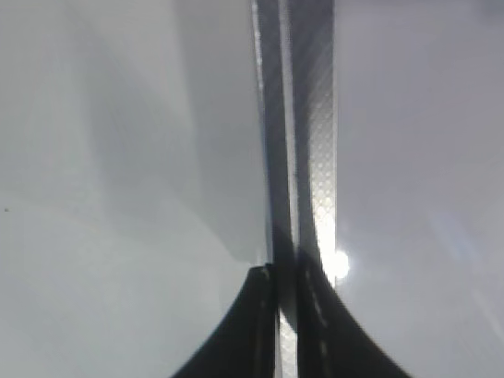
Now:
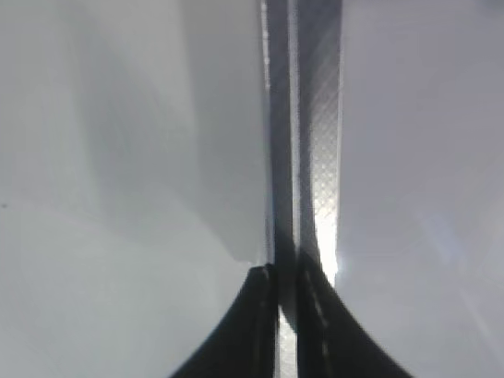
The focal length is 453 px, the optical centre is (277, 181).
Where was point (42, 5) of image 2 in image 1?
[49, 5]
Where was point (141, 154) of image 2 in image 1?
[148, 154]
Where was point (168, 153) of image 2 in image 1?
[174, 153]
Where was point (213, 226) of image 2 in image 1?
[220, 226]
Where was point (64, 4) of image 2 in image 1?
[69, 4]
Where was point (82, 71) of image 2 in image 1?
[88, 71]
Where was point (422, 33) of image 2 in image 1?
[429, 29]
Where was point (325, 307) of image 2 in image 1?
on the gripper
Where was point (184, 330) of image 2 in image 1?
[192, 329]
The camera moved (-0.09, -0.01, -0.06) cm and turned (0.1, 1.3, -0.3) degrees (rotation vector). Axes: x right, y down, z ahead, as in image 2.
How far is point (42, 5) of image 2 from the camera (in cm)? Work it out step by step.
In image 1: (49, 5)
Lens distortion: small
With the camera's turn undone = (49, 5) rotated by (-0.1, -1.3, 0.3) degrees = (37, 3)
Shift in x = 37 - 42 = -5 px, too small to triangulate
Depth by eye ≈ 9.6 cm
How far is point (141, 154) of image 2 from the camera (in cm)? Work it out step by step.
In image 1: (148, 154)
Lens distortion: small
With the camera's turn undone = (148, 154) rotated by (-0.1, -1.3, 0.3) degrees = (137, 154)
Shift in x = 137 - 141 = -4 px, too small to triangulate
Depth by eye ≈ 11.3 cm
